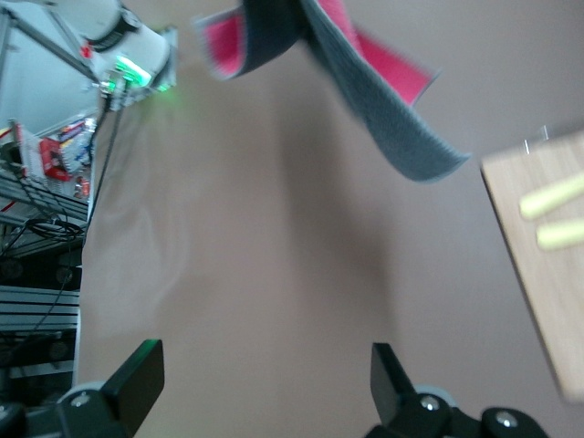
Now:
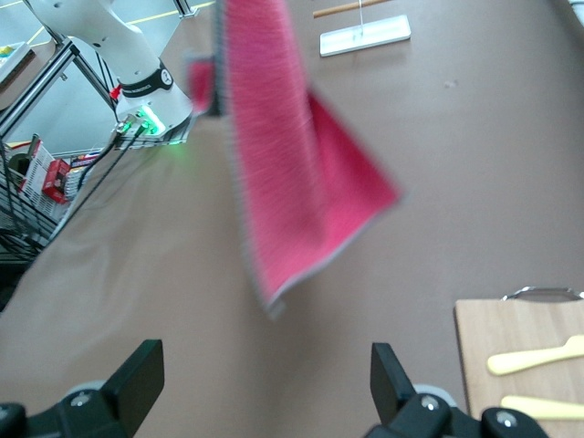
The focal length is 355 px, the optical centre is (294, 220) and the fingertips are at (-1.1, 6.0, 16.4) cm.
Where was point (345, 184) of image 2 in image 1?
[382, 79]
